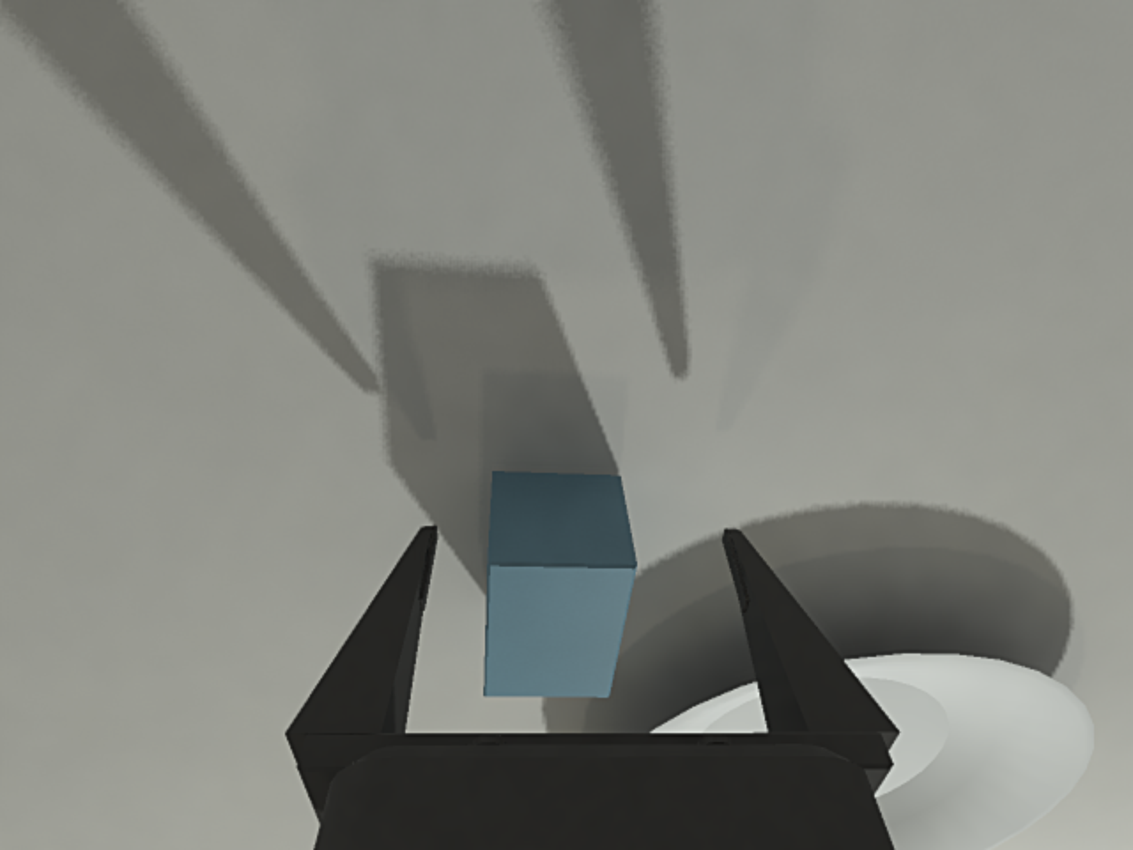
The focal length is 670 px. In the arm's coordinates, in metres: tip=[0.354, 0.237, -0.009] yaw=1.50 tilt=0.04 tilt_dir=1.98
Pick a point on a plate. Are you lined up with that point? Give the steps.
Plate: at (951, 744)
Where the gripper would land: (576, 482)
Error right in the picture ≈ 0.147 m
Error up in the picture ≈ -0.126 m
Picture right, in the arm's axes = (cos(yaw), sin(yaw)) = (cos(1.50), sin(1.50)) = (0.071, 0.997)
Picture up, in the arm's axes = (-sin(yaw), cos(yaw)) = (-0.997, 0.071)
Move = error right * picture right + error up * picture up = 0.147 * (0.071, 0.997) + (-0.126) * (-0.997, 0.071) = (0.136, 0.138) m
Target = tip + move = (0.354, 0.237) + (0.136, 0.138) = (0.490, 0.375) m
Distance to move = sqrt(0.136^2 + 0.138^2) = 0.194 m
Lined up (within 0.02 m)? 0.194 >= 0.02, so no
